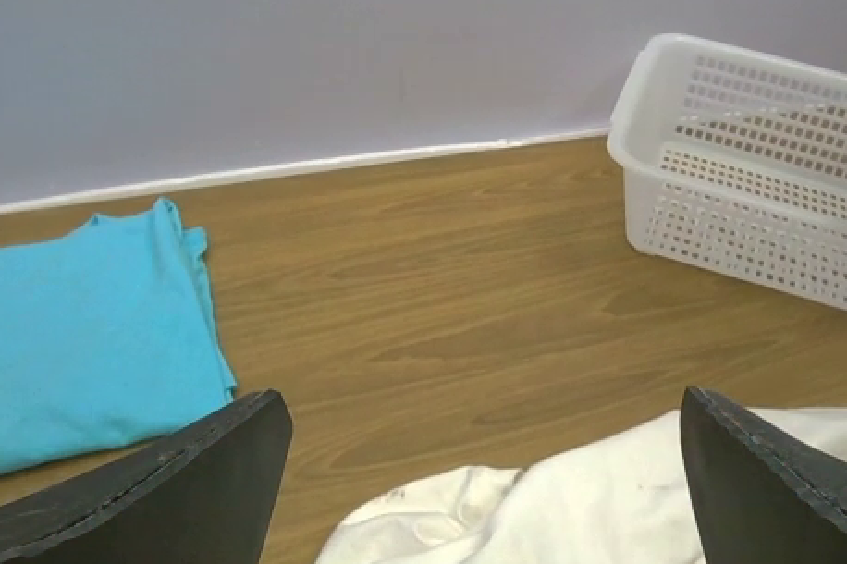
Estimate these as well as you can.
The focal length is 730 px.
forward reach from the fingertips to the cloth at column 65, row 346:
20 centimeters
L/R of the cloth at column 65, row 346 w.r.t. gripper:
left
